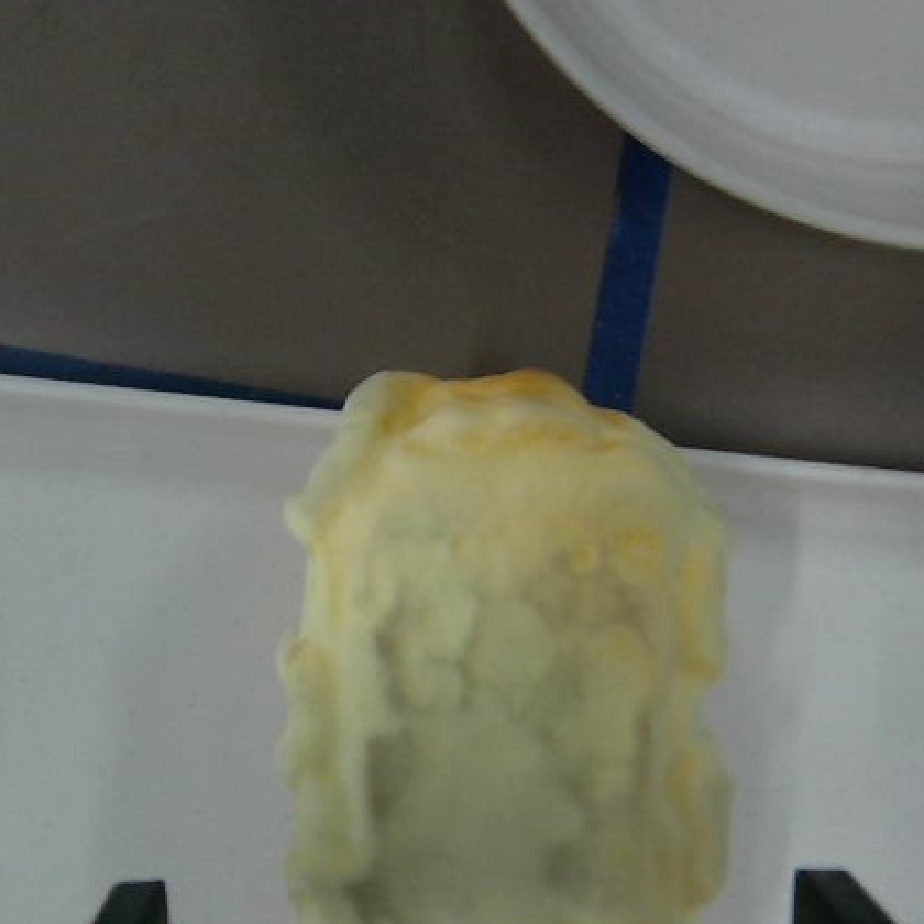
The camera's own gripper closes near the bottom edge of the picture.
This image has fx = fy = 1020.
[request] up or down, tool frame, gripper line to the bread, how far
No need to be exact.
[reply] Up by 3 centimeters.
